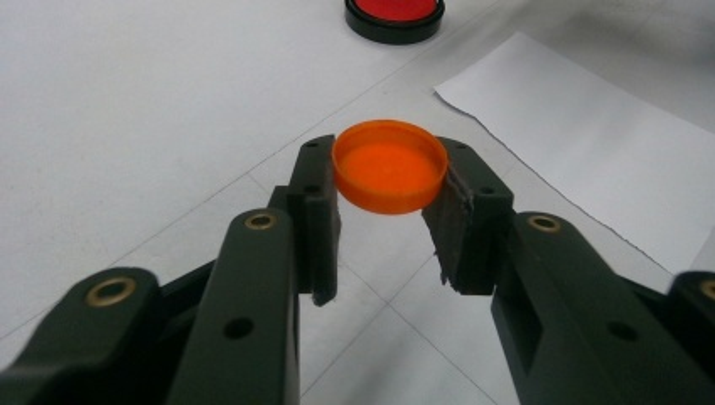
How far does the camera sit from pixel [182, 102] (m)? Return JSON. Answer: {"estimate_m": 0.204}
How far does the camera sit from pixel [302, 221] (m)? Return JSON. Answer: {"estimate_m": 0.082}
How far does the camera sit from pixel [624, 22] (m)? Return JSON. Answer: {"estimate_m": 0.271}
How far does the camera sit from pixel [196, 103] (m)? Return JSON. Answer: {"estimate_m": 0.204}
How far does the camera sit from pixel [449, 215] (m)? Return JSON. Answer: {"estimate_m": 0.091}
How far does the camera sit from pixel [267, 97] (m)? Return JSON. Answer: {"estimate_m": 0.210}
